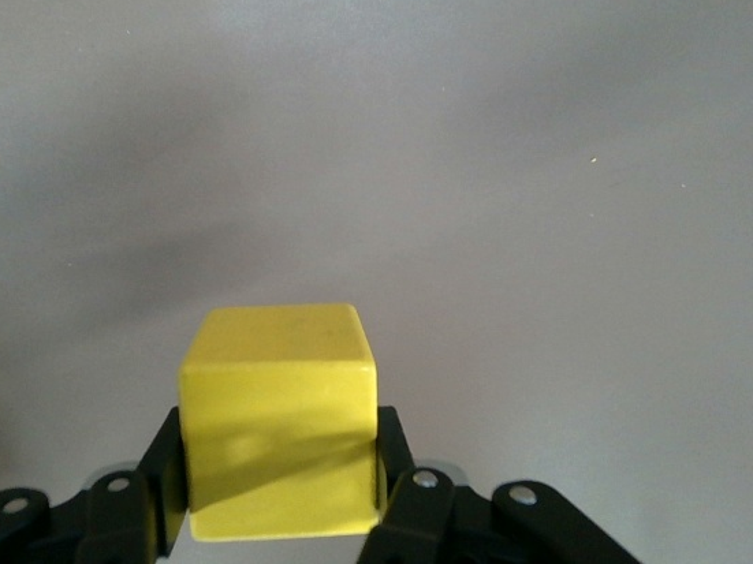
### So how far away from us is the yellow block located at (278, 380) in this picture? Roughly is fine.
Somewhere near 13 centimetres.

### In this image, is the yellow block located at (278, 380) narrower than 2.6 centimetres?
no

